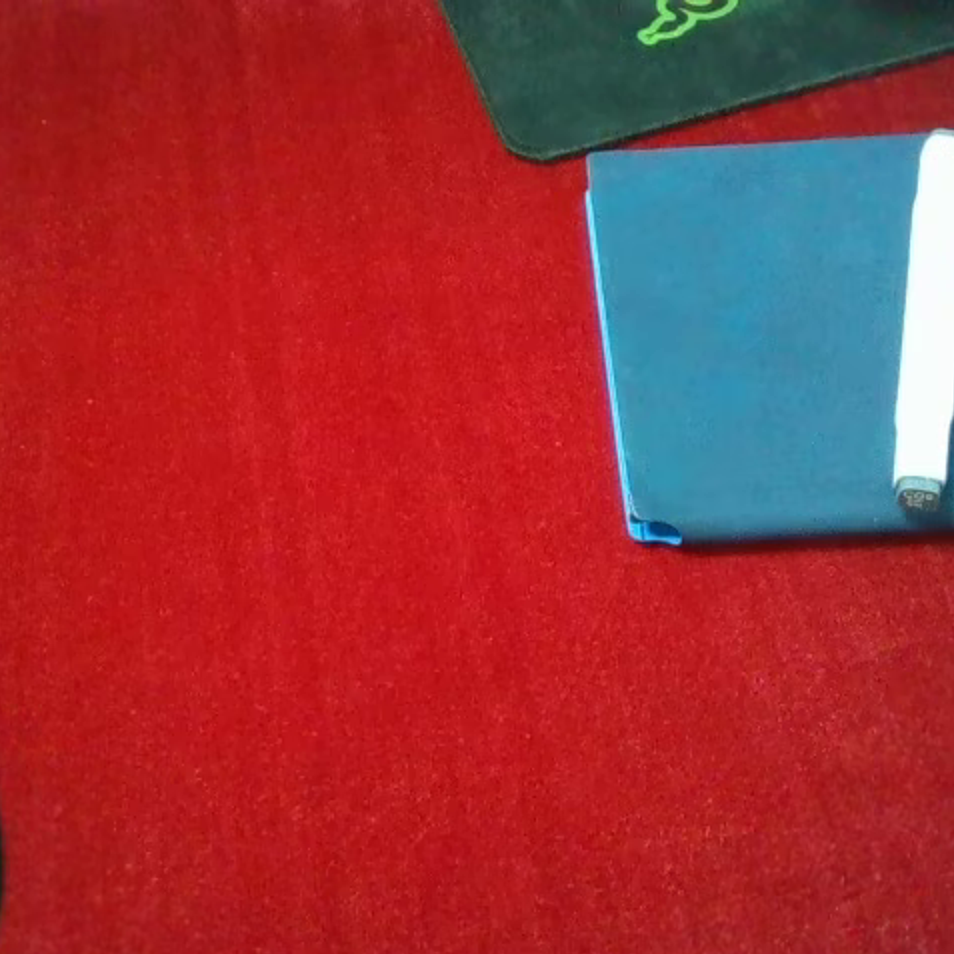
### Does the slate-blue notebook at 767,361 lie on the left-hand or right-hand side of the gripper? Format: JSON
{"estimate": "right"}

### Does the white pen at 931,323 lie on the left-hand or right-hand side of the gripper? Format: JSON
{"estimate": "right"}

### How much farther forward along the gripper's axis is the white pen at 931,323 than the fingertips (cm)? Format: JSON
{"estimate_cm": 28.4}

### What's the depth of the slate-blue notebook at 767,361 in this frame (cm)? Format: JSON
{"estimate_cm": 40.1}

